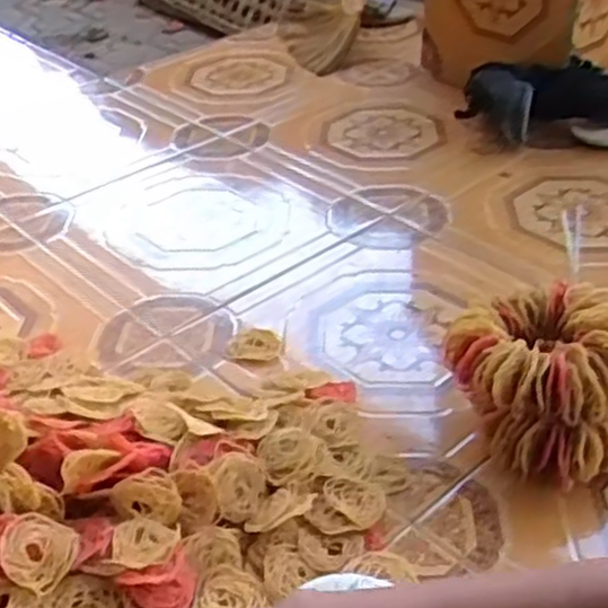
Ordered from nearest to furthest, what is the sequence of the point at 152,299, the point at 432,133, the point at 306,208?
the point at 152,299, the point at 306,208, the point at 432,133

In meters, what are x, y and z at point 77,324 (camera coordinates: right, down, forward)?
(-0.284, 0.025, 1.070)

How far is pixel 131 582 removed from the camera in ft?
2.255

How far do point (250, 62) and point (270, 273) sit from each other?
2.505 ft

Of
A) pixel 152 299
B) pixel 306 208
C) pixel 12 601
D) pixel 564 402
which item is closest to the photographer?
pixel 12 601

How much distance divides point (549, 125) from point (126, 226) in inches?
27.30

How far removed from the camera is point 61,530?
716 mm

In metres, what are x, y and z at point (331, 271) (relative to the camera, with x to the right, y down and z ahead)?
(0.037, -0.044, 1.153)

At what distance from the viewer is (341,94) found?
1609 millimetres

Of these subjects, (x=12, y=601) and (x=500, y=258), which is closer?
(x=12, y=601)

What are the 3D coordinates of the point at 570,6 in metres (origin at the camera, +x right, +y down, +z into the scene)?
(0.453, -0.507, 1.440)

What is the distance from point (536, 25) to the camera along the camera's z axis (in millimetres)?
1508

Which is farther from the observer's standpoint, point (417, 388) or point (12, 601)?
point (417, 388)

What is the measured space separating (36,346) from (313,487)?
41.2 centimetres

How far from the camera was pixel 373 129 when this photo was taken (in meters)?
1.498

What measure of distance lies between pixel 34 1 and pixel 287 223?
5.740ft

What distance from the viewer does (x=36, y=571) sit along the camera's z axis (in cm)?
69.2

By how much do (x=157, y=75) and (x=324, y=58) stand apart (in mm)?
346

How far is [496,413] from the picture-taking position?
820mm

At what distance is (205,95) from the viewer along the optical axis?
1665 mm

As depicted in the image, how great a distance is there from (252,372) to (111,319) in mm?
222

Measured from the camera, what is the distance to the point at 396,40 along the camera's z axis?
72.47 inches

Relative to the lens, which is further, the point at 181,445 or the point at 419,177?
the point at 419,177
